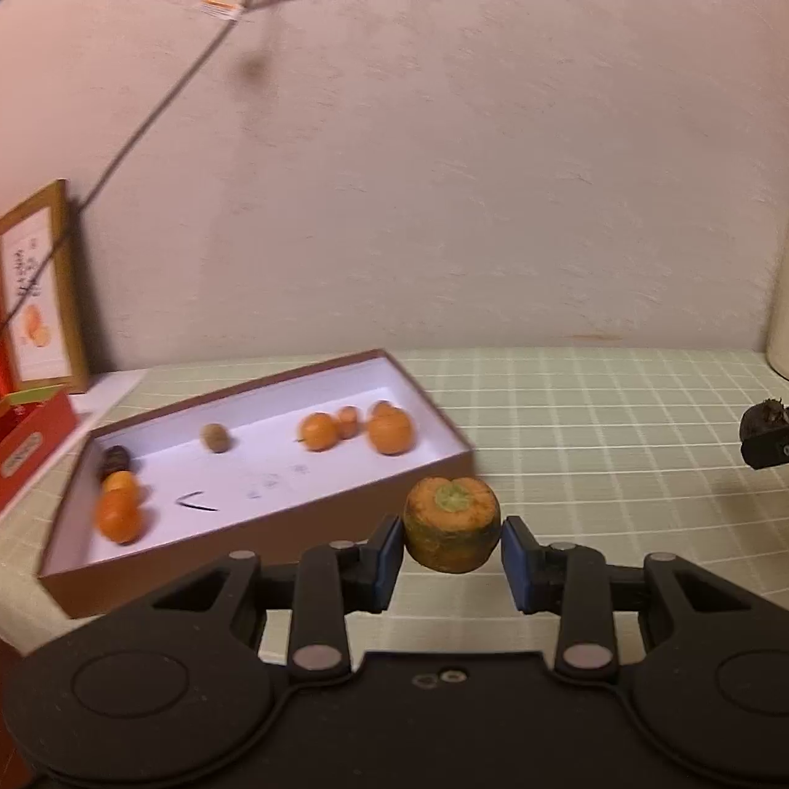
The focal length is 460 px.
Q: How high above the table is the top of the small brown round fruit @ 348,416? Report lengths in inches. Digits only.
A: 0.9
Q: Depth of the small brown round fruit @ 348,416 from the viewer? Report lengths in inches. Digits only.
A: 15.4
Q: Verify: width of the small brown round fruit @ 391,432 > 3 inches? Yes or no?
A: No.
